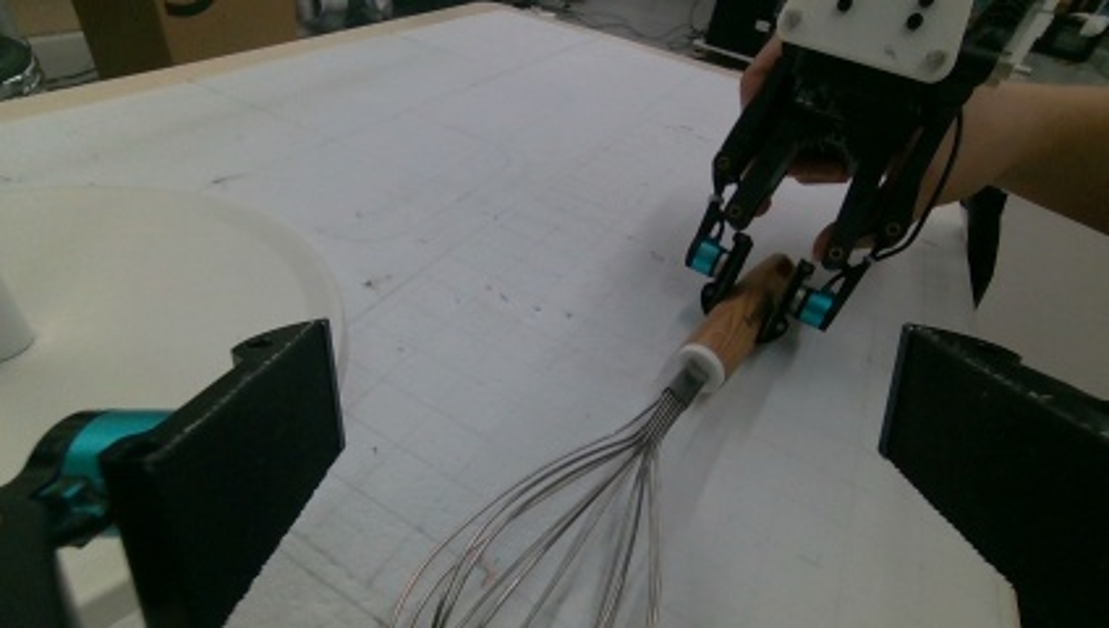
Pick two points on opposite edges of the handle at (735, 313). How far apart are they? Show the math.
Physical size ≈ 2.0 cm
Edge pixels: (722, 302), (758, 333)
Size in pixels = √((758 - 722)² + (333 - 302)²) = 48 px
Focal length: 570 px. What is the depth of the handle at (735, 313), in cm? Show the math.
Distance = focal length · physical size / size in pixels = 570 · 2.0 / 48 = 23.8 cm
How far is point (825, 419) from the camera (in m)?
0.230
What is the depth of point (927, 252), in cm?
36.0
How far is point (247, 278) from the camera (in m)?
0.227
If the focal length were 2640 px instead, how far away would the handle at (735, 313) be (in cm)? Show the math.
Distance = focal length · physical size / size in pixels = 2640 · 2.0 / 48 = 110.0 cm
